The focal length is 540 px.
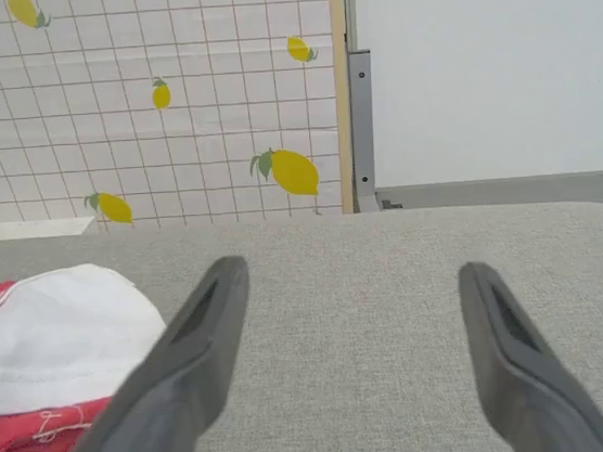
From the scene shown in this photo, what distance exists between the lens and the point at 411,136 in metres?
1.105

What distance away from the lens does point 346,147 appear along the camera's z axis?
927mm

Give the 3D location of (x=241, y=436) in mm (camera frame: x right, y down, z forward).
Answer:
(-28, 98, 249)

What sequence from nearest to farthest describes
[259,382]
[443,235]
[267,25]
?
[259,382] < [443,235] < [267,25]

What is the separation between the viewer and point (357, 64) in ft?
3.296

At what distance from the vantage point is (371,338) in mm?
303

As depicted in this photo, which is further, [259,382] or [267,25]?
[267,25]

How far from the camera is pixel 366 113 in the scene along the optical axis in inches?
41.78

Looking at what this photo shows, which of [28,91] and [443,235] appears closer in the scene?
[443,235]

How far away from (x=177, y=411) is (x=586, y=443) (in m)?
0.053

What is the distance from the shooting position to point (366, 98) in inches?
41.22

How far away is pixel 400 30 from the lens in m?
1.006

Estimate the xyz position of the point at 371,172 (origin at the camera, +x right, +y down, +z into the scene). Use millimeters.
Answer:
(150, -113, 1127)

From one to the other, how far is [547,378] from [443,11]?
1033mm

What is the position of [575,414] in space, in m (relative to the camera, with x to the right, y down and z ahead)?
(0.037, 0.025, 0.069)

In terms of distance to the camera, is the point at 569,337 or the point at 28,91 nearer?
the point at 569,337

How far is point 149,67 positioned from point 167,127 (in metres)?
0.101

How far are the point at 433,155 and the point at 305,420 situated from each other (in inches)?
37.26

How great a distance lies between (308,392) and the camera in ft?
0.884

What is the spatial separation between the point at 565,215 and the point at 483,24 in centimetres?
68.2

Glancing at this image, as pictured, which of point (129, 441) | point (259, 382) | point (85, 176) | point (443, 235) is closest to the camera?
point (129, 441)

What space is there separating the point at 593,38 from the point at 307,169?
62.4 centimetres

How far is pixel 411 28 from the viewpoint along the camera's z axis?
1.003m
